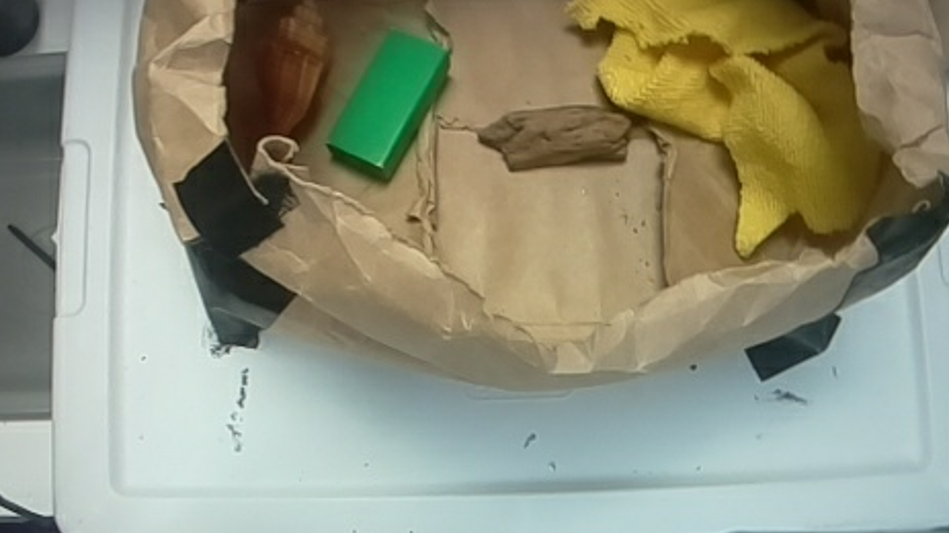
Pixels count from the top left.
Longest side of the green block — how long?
~6.5 centimetres
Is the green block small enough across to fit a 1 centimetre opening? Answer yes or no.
No
